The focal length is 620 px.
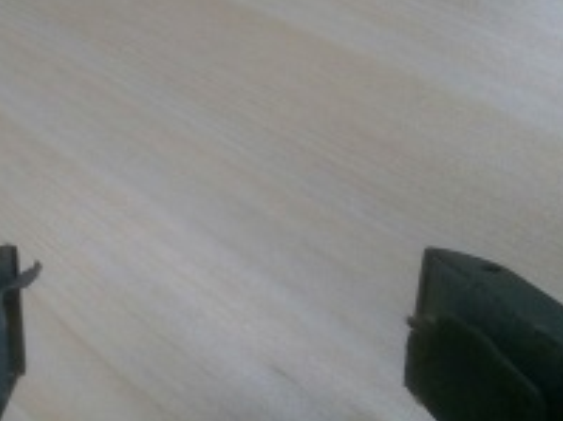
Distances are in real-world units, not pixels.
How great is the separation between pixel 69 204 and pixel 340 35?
0.311ft

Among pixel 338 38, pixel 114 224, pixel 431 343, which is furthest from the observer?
pixel 338 38

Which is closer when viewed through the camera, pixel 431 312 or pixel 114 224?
pixel 431 312

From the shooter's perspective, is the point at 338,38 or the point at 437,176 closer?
the point at 437,176

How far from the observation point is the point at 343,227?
155 mm

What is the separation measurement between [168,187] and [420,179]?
6.4cm

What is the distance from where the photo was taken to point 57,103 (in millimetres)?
180

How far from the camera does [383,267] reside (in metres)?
0.149

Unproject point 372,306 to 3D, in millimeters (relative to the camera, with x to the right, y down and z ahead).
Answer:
(19, 22, 144)

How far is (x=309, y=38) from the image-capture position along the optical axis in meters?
0.192

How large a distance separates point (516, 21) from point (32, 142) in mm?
143

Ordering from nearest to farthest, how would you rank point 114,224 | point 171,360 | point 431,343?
point 431,343, point 171,360, point 114,224

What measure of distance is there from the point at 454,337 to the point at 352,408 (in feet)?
0.160

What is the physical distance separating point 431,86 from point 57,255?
0.111 metres

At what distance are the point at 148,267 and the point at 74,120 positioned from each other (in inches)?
2.23

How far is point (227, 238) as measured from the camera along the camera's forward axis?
153 mm

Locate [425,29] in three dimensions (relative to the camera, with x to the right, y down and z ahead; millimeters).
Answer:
(40, -52, 193)

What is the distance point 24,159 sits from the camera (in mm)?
168

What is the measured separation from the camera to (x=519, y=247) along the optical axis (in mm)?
152

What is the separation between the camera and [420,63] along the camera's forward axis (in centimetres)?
18.5

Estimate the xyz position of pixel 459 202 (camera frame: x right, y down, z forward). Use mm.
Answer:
(41, -2, 159)

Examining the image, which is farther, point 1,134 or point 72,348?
point 1,134

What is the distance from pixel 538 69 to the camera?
0.598 ft
